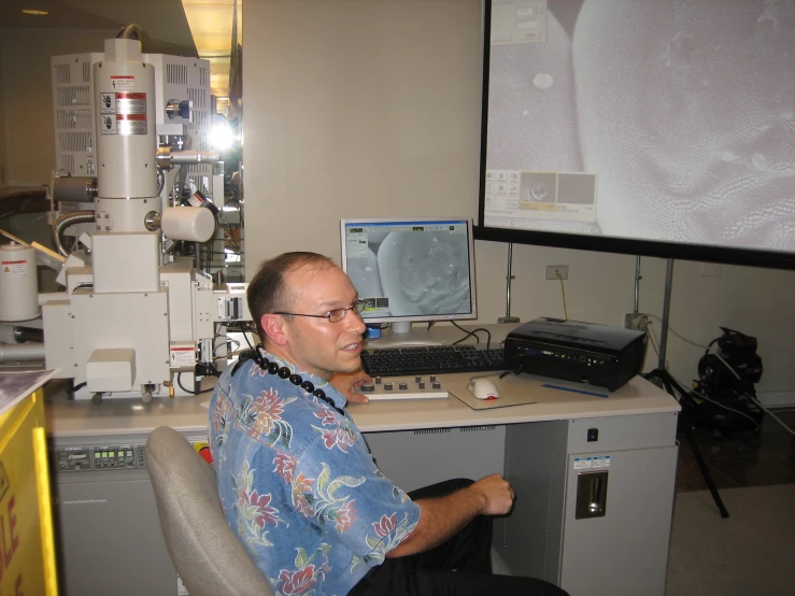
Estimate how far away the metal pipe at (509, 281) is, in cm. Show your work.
Edge pixels: (508, 242), (508, 323)
Real span ≈ 35.6 cm
Span in the image = 323 - 242 = 81 px
Focal length ≈ 640 px
Depth = focal length * real span / span in the image = 640 * 35.6 / 81 = 281.3 cm
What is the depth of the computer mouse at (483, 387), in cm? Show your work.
Edge pixels: (468, 389), (497, 389)
Real span ≈ 8.3 cm
Span in the image = 497 - 468 = 29 px
Depth = focal length * real span / span in the image = 640 * 8.3 / 29 = 183.2 cm
